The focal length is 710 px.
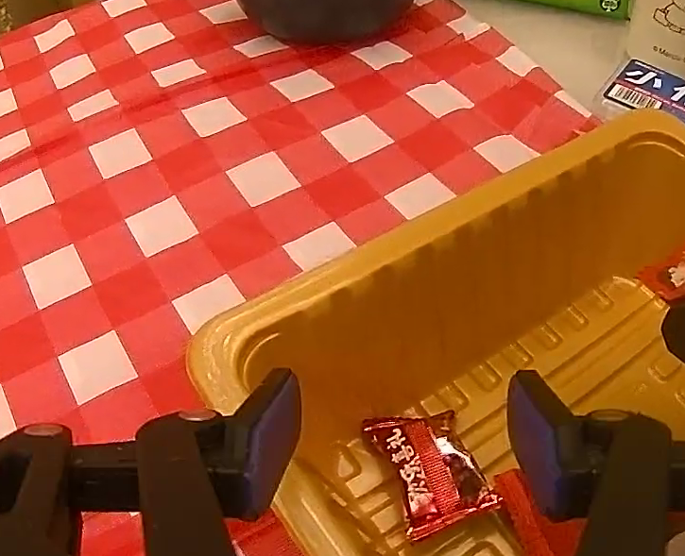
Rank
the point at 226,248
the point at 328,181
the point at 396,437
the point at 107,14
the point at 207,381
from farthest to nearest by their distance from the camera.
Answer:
the point at 107,14 → the point at 328,181 → the point at 226,248 → the point at 396,437 → the point at 207,381

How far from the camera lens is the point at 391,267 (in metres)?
0.219

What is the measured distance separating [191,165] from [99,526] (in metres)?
0.184

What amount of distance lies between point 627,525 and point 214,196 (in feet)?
0.931

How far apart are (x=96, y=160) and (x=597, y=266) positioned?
0.249 metres

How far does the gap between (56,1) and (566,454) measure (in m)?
1.242

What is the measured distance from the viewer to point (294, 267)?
0.994ft

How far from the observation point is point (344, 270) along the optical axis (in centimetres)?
21.5

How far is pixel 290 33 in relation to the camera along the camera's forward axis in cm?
40.1

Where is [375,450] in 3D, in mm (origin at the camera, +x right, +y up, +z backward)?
(11, -61, -244)

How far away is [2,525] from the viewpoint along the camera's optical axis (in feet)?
0.229

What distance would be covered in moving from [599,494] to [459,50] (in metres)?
0.368

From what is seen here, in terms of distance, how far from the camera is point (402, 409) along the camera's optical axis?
25.5cm

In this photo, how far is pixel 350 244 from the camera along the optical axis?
0.310 meters

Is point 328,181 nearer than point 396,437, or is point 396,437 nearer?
point 396,437

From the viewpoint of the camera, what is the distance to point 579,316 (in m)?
0.279

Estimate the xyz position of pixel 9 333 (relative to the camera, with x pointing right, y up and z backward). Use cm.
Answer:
(-14.4, -2.6, -28.2)

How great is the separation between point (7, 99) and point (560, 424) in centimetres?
40.2

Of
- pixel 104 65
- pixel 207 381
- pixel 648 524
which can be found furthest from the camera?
pixel 104 65

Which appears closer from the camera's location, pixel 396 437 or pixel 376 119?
pixel 396 437

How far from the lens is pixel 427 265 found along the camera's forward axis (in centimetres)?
22.7

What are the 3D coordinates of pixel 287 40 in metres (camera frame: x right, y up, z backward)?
(-0.035, 0.145, -0.415)

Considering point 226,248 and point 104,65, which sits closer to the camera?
point 226,248
